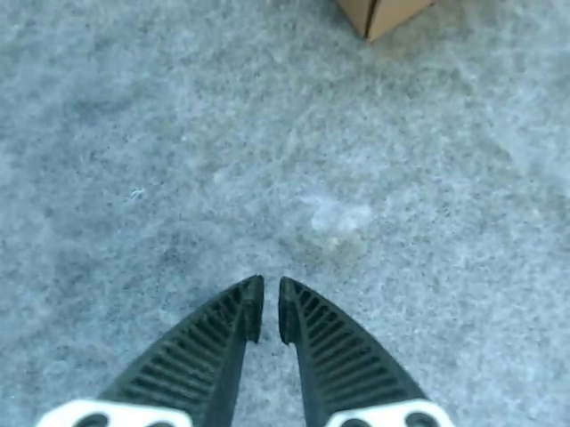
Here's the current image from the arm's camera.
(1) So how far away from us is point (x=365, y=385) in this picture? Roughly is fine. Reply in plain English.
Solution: Around 8 centimetres.
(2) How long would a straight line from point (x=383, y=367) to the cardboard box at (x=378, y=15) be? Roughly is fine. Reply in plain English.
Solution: ~11 centimetres
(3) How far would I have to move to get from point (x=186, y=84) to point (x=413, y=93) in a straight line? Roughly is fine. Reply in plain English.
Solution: That's roughly 8 centimetres.
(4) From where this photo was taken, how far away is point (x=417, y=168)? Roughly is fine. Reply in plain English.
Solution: Point (x=417, y=168) sits about 14 centimetres away.
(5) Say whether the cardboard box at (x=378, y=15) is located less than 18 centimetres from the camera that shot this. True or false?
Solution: True
